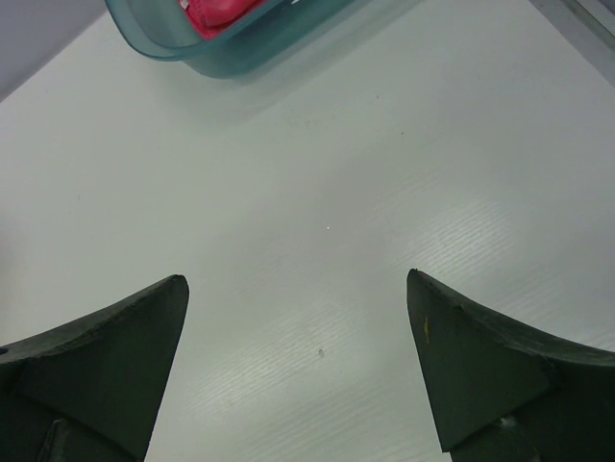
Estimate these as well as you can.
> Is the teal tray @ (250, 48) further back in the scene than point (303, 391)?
yes
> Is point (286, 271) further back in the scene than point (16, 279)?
no
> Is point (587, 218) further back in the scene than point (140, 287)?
no
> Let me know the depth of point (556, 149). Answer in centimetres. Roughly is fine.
around 27 cm
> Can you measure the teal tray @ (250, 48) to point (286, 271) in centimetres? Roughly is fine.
around 21 cm
